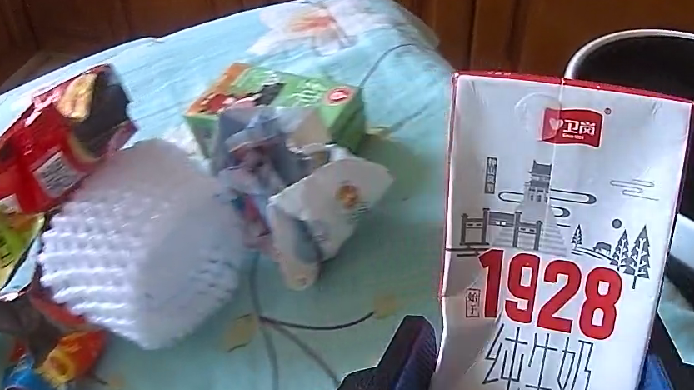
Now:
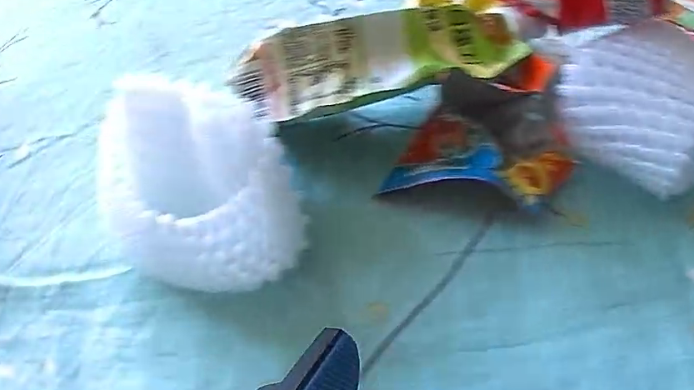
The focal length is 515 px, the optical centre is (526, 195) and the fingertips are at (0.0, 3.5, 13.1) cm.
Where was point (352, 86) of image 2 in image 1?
out of view
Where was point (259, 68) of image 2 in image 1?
out of view
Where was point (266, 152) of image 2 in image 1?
out of view
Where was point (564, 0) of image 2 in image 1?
[18, 192]
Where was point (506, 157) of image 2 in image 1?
[38, 353]
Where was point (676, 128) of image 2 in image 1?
[116, 280]
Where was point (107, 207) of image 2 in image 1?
out of view
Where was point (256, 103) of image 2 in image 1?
out of view
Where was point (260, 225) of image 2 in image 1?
out of view
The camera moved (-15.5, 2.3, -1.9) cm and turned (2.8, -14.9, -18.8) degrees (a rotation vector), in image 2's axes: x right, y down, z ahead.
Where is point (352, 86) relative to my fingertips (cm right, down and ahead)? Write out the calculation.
Same point in image 1: out of view, so can't triangulate
Estimated depth ≈ 18.4 cm
Right of the camera ≈ -6.6 cm
Down from the camera ≈ -4.1 cm
Offset = (right, down, depth) - fingertips = (-6.6, -4.1, 18.4) - (0.0, 3.5, 13.1) = (-6.6, -7.6, 5.3) cm
Between the fingers? no
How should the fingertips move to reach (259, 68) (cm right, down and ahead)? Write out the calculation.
Same point in image 1: out of view, so can't triangulate
Estimated depth ≈ 17.7 cm
Right of the camera ≈ -10.4 cm
Down from the camera ≈ -4.9 cm
Offset = (right, down, depth) - fingertips = (-10.4, -4.9, 17.7) - (0.0, 3.5, 13.1) = (-10.4, -8.4, 4.6) cm
Between the fingers? no
